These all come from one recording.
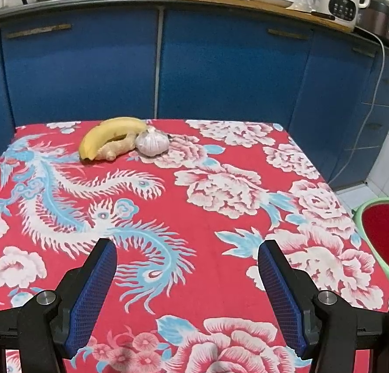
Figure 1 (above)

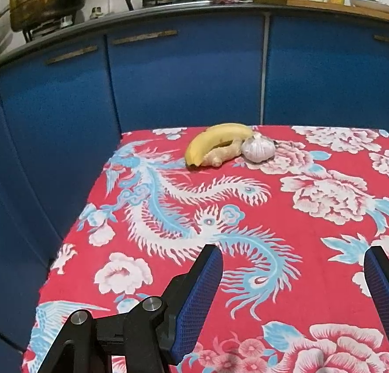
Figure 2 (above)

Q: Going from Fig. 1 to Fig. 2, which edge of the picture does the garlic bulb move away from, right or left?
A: left
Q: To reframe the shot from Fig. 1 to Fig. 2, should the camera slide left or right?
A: left
